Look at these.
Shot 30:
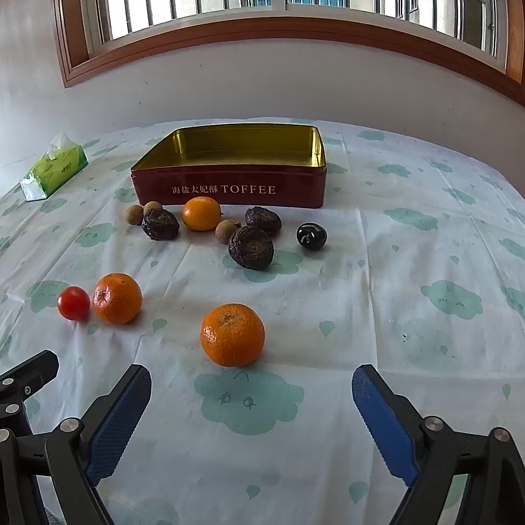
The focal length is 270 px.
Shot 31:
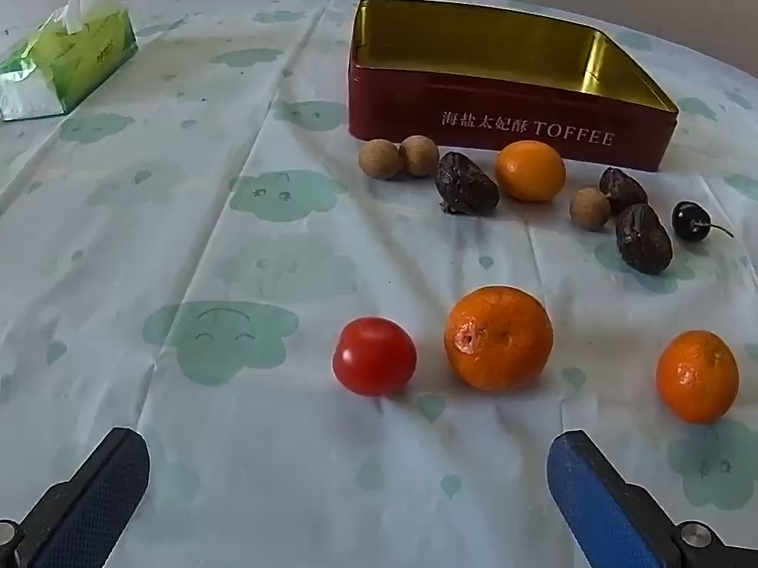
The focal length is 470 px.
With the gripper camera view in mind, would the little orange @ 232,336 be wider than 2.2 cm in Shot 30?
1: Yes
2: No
1
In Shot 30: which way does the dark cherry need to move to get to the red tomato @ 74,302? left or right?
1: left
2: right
1
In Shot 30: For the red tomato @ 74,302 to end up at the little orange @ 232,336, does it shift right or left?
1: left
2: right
2
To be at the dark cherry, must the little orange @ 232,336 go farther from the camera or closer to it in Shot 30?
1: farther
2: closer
1
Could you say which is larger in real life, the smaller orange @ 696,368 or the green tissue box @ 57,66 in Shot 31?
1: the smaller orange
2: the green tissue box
2
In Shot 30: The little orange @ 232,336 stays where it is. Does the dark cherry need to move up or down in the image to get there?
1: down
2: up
1
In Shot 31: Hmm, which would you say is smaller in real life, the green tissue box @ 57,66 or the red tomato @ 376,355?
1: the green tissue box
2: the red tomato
2
